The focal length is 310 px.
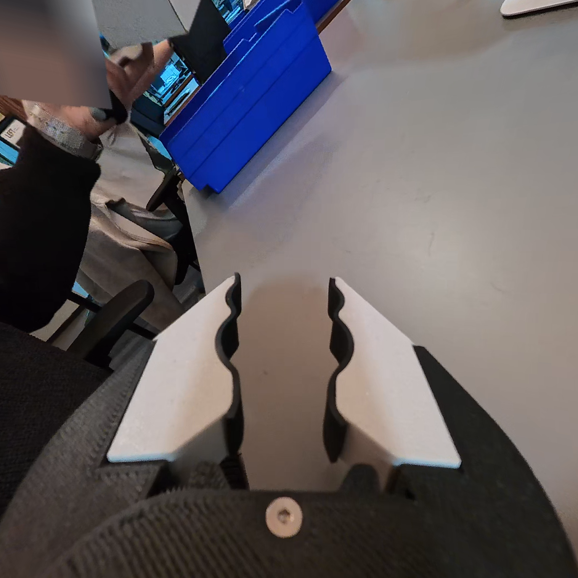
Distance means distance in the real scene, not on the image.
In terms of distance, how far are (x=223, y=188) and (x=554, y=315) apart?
481 millimetres

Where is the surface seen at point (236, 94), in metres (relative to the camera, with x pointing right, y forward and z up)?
(-0.075, 0.458, 0.279)

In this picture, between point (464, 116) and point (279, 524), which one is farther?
point (464, 116)

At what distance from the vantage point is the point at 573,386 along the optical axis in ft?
0.379

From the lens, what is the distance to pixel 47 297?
44.5cm

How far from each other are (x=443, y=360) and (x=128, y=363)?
13.8 cm

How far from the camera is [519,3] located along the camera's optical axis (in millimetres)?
277

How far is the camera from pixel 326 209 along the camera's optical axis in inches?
11.48

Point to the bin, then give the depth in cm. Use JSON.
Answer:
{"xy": [253, 97], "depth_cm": 47.1}

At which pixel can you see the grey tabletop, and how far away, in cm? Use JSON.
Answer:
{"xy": [475, 176], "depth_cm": 20.4}

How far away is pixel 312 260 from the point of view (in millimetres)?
261

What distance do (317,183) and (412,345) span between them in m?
0.274

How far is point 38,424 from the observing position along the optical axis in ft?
0.763

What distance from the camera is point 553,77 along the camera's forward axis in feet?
0.692

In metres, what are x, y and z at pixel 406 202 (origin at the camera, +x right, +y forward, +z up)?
(0.086, 0.230, 0.062)

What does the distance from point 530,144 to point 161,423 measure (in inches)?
9.61

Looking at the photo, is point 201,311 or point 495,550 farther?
point 201,311

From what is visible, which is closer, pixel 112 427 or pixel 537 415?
pixel 112 427

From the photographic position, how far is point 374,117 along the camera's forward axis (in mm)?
334
